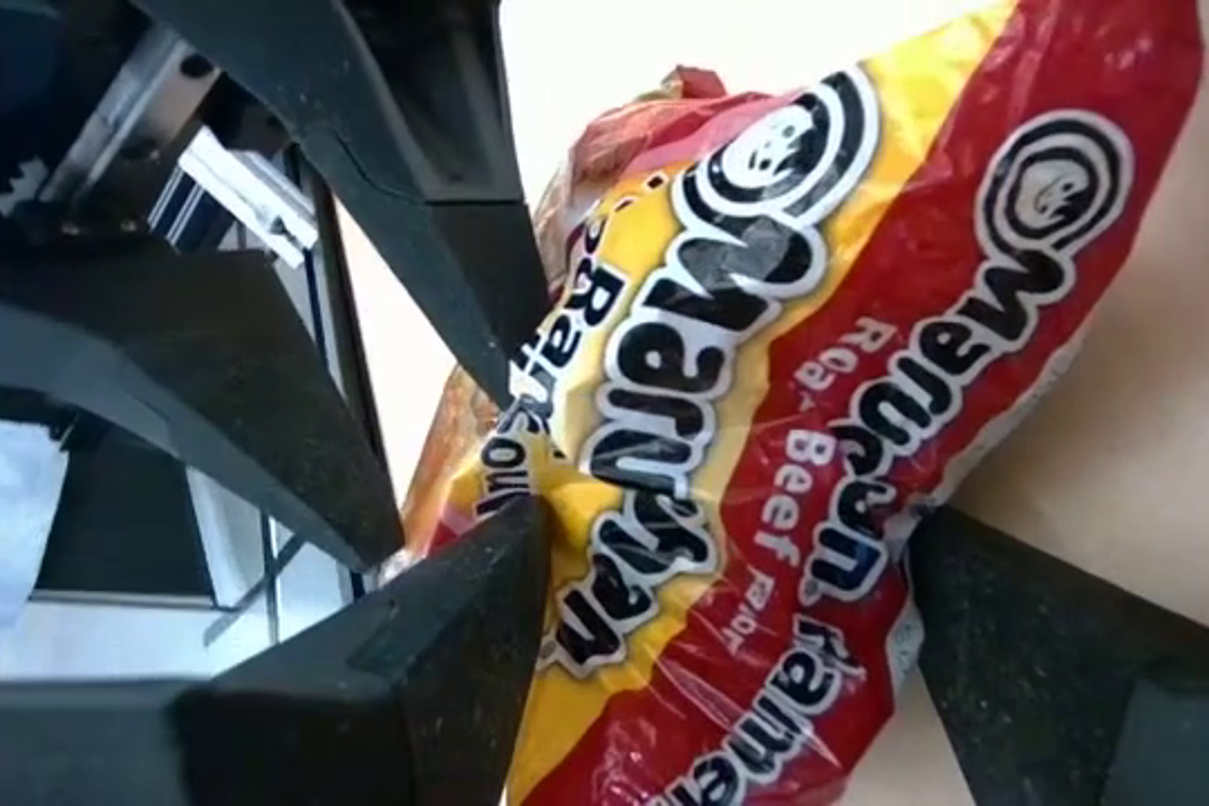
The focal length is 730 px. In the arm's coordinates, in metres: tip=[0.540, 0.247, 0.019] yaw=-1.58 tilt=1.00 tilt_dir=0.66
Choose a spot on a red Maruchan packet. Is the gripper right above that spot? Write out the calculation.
Red Maruchan packet: at (849, 247)
Spot straight below the gripper: (726, 526)
Gap right in the image ~ 0.038 m
Gap up in the image ~ 0.019 m
Image right, in the arm's axes = (cos(yaw), sin(yaw)) = (cos(-1.58), sin(-1.58)) = (-0.009, -1.000)
Image up, in the arm's axes = (-sin(yaw), cos(yaw)) = (1.000, -0.009)
Move = gap right * image right + gap up * image up = 0.038 * (-0.009, -1.000) + 0.019 * (1.000, -0.009) = (0.019, -0.038) m
Target = tip + move = (0.540, 0.247) + (0.019, -0.038) = (0.559, 0.209) m
Distance to move = sqrt(0.019**2 + (-0.038)**2) = 0.042 m
Lined up (within 0.02 m)? 0.042 >= 0.02, so no
